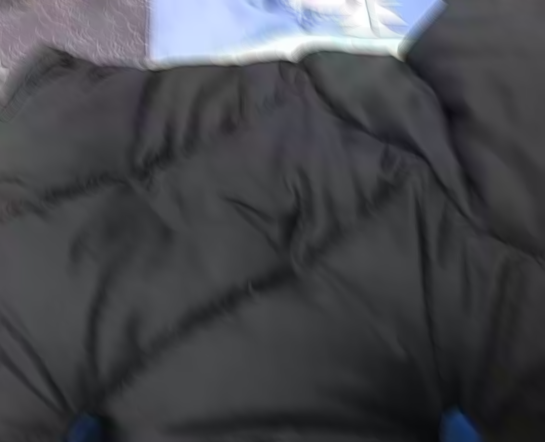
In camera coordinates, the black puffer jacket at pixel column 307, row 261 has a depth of 13.5 cm.
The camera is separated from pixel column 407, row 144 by 15.3 cm.
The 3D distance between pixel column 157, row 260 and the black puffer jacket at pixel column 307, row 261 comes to 4.3 cm.
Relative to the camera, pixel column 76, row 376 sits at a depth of 11.7 cm.
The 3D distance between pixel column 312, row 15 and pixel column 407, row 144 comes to 57.1 cm.
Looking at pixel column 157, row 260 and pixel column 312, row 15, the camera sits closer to pixel column 157, row 260.
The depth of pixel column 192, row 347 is 11.8 cm.
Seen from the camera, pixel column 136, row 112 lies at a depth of 17.8 cm.
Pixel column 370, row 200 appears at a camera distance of 14.3 cm.
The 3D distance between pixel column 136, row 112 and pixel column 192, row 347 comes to 10.2 cm.
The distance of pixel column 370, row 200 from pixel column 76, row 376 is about 9.9 cm.
